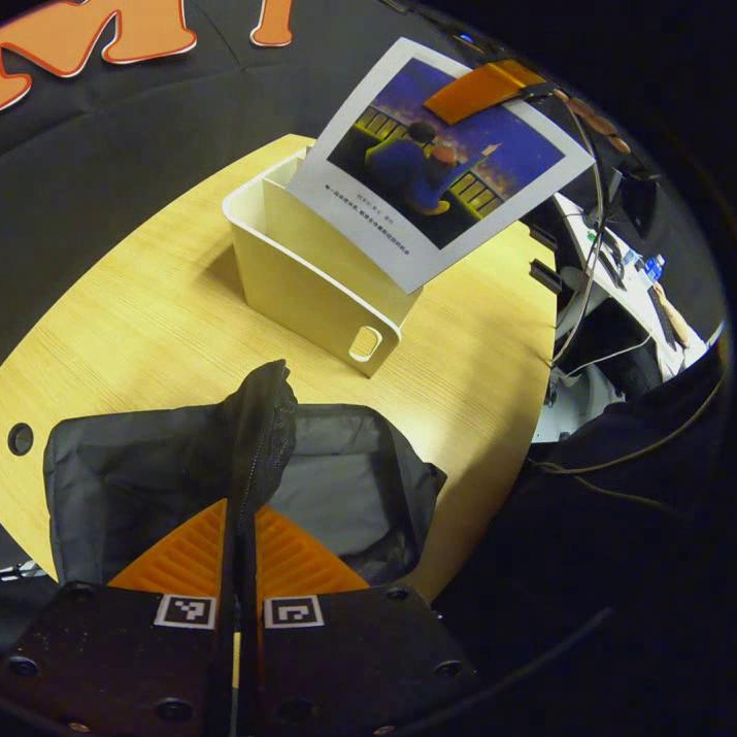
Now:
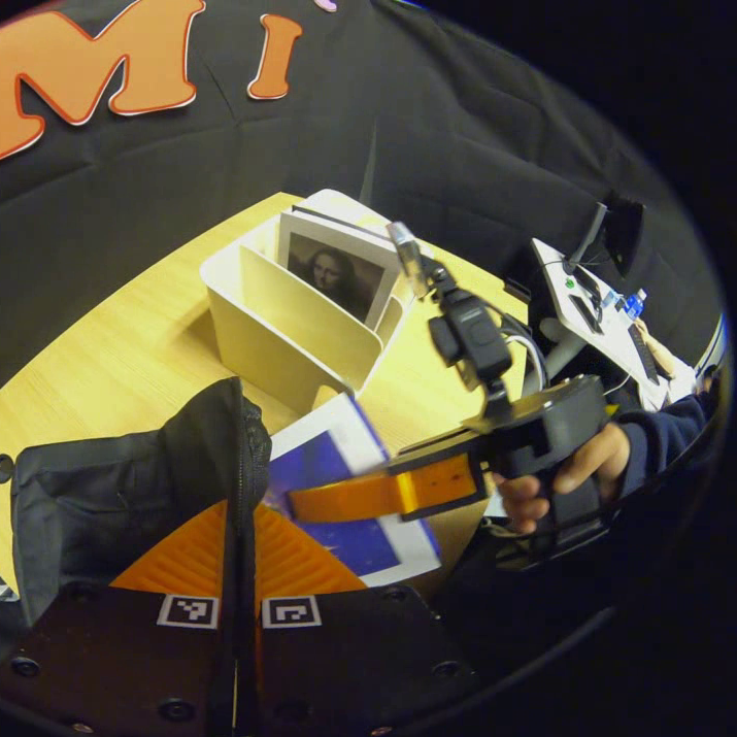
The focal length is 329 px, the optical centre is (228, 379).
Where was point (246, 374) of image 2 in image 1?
[275, 314]
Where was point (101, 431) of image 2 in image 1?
[122, 387]
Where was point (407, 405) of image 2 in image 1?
[444, 349]
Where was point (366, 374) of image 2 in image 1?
[405, 315]
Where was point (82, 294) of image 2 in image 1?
[89, 244]
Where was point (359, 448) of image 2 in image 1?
moved
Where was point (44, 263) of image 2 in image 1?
[45, 215]
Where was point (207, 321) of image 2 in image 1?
[229, 259]
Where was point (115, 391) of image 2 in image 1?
[134, 343]
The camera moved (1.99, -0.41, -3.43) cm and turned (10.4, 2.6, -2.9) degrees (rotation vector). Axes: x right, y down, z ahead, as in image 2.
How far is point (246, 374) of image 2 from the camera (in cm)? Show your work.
Same point in image 1: (275, 314)
Lens distortion: too large to triangulate
Depth by eye ≈ 49.4 cm
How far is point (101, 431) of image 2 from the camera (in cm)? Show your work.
Same point in image 1: (122, 387)
Lens distortion: too large to triangulate
Depth by eye ≈ 46.7 cm
